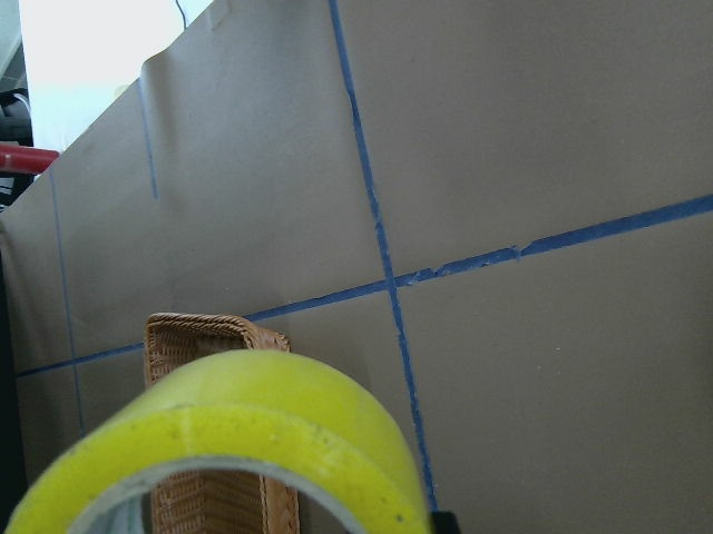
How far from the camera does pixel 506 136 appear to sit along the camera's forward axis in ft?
1.31

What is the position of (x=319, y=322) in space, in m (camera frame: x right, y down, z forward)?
(-0.041, 0.060, 0.544)

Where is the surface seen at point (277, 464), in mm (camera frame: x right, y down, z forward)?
(-16, 40, 103)

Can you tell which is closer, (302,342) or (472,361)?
(472,361)

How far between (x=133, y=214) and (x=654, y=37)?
0.74 metres

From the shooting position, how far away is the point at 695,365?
320mm

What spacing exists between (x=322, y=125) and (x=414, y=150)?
12.3cm

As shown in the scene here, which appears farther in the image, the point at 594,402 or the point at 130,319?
the point at 130,319

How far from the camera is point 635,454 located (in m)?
0.34

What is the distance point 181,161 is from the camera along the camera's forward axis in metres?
0.72

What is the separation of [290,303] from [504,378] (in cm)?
25.8

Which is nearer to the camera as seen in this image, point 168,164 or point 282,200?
point 282,200

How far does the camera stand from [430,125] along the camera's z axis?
0.45 meters

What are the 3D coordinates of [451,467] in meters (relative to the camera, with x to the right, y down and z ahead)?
(0.080, 0.173, 0.440)

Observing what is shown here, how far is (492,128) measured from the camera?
1.333 feet

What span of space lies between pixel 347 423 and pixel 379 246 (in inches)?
14.86

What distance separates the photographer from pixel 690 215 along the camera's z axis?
0.32 metres

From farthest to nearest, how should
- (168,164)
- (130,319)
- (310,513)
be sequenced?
(130,319), (168,164), (310,513)

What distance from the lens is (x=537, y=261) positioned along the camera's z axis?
38.5 cm

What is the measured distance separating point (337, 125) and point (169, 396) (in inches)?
17.38

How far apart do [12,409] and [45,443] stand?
0.604ft

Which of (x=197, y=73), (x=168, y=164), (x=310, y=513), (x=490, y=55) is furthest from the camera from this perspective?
(x=168, y=164)

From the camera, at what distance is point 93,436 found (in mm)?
105
